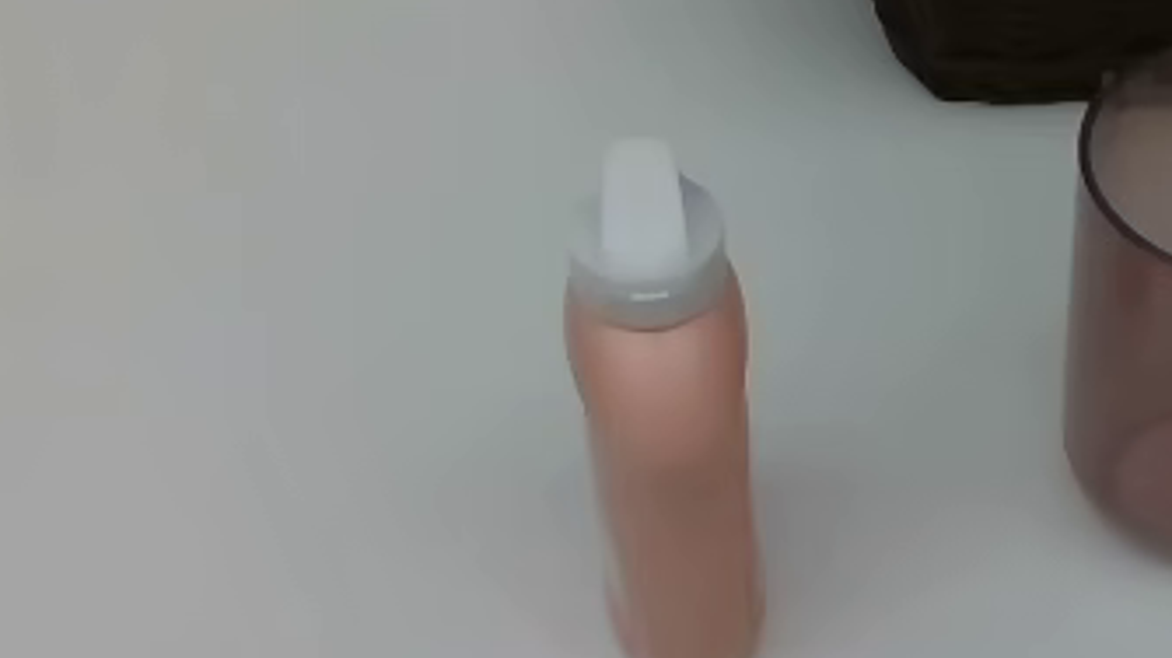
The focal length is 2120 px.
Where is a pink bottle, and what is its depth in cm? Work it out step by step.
Position in the image: (655, 309)
Opposite edges: (589, 417), (747, 408)
Size in the image = √((747 - 589)² + (417 - 408)²) = 158 px
True size ≈ 2.9 cm
Depth = focal length · true size / size in the image = 2120 · 2.9 / 158 = 38.9 cm
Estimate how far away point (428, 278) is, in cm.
51.7
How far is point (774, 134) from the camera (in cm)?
54.9
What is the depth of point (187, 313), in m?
0.509
